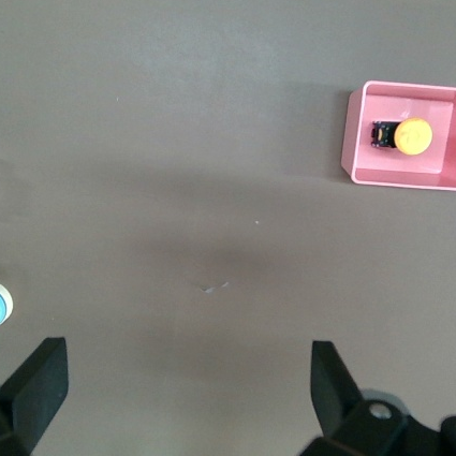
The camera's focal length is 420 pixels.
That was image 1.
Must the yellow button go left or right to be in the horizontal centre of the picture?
left
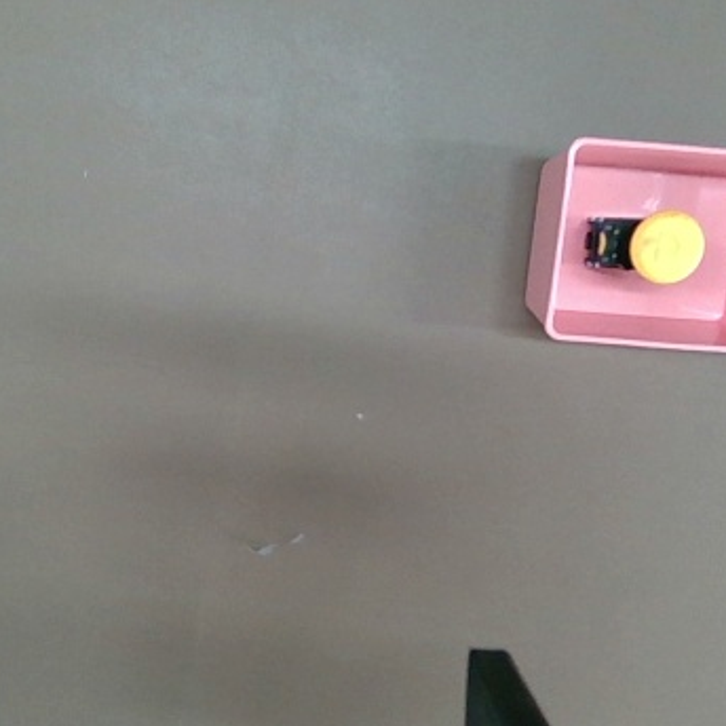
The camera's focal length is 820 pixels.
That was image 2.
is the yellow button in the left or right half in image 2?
right
